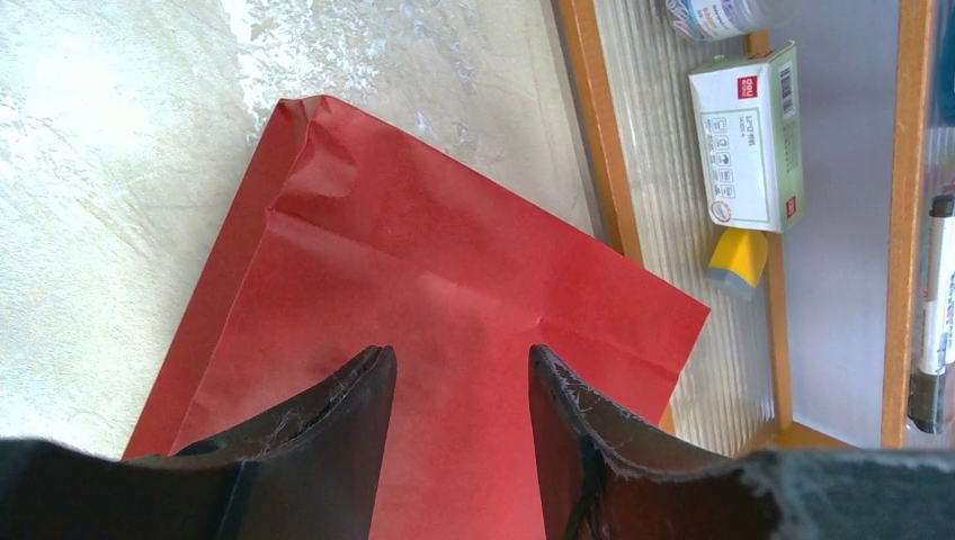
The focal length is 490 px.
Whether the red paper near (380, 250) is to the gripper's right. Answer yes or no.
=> No
